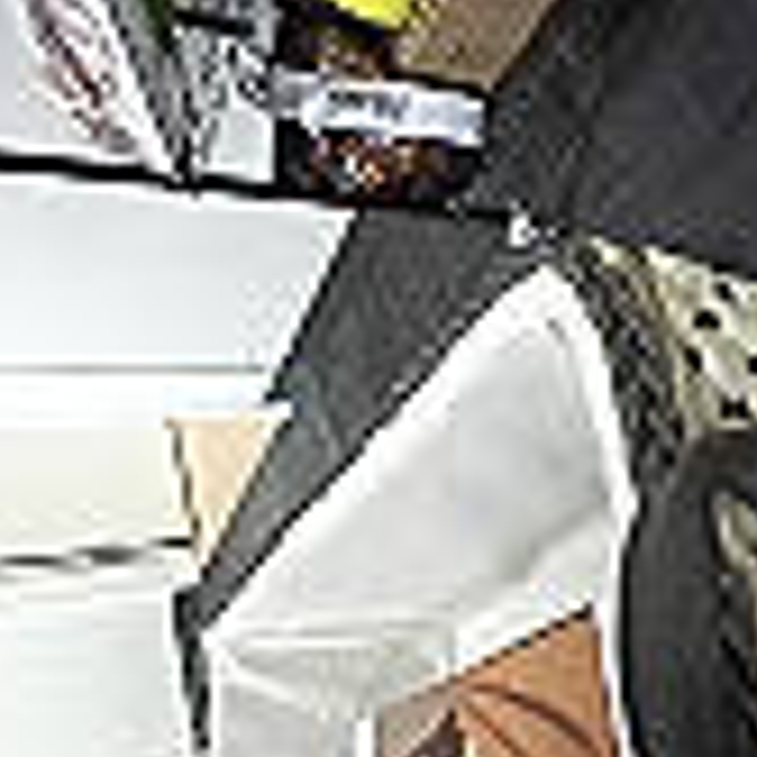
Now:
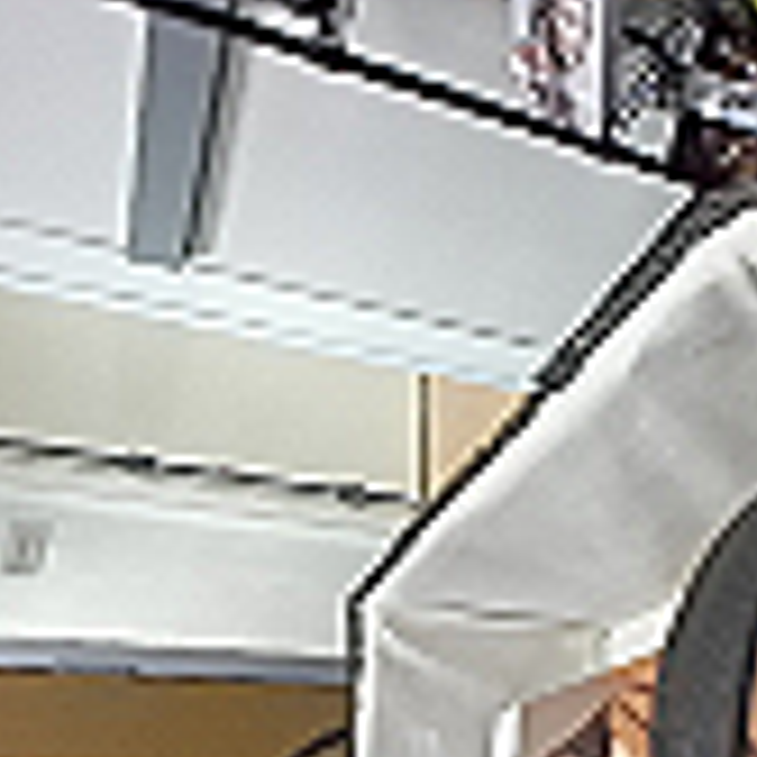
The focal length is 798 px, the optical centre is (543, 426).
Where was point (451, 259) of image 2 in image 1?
[108, 303]
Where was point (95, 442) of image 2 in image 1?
out of view
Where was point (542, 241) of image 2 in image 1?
[212, 264]
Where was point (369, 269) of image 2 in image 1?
[7, 333]
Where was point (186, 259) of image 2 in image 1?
out of view
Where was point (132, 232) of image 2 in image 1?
out of view
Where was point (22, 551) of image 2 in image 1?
out of view
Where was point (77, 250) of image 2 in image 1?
out of view
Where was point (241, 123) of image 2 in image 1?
out of view
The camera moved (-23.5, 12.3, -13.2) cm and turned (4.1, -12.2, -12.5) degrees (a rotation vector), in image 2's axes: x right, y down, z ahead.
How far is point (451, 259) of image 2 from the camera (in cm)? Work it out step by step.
In image 1: (108, 303)
Lens distortion: small
Without the rotation = (108, 303) rotated by (-4.1, 12.2, 12.5) degrees = (337, 303)
Disparity in x = 337 - 451 = -114 px
Pixels from centre = 337 - 543 = -206 px
Depth = (focal length * move right - pixels from centre * move ahead) / disparity = (798 * (-23.5) - (-206) * (-13.2)) / (-114) = (-18753 - 2719.2) / (-114) = -21472.2 / (-114) = 188.4 cm
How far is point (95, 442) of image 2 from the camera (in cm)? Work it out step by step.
In image 1: out of view, so can't triangulate
Estimated depth ~ 279.6 cm
